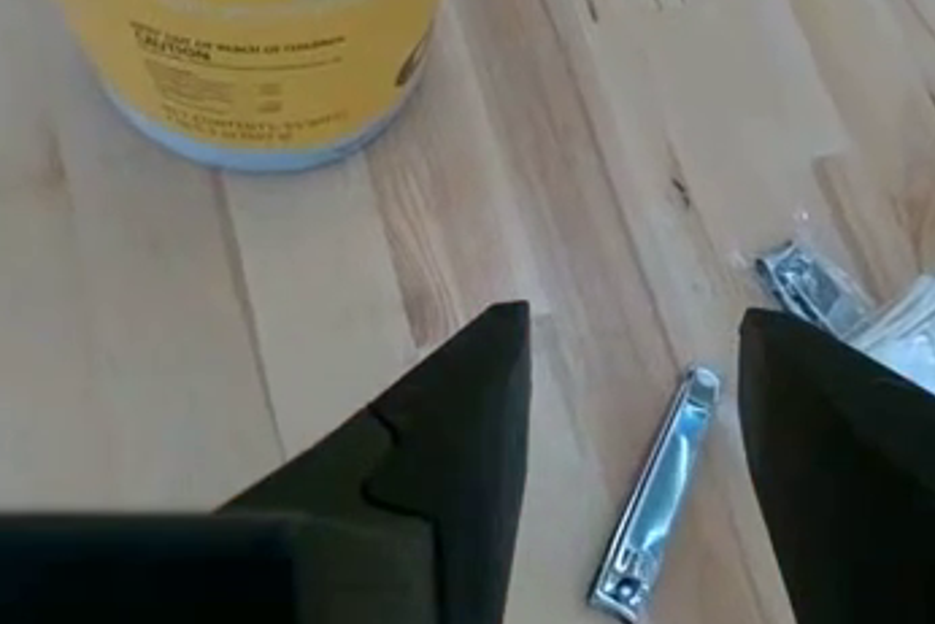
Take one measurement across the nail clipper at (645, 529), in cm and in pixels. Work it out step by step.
Real span ≈ 7.7 cm
Edges: (610, 615), (712, 373)
Span in the image = √((712 − 610)² + (615 − 373)²) = 263 px
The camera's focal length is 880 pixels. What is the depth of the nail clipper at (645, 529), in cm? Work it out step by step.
Distance from the camera = focal length × real span ÷ span in the image = 880 × 7.7 ÷ 263 = 25.8 cm
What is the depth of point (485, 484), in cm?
7.6
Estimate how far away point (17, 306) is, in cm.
24.5
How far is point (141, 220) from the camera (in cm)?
26.1
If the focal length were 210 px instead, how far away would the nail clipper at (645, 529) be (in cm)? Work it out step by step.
Distance from the camera = focal length × real span ÷ span in the image = 210 × 7.7 ÷ 263 = 6.1 cm
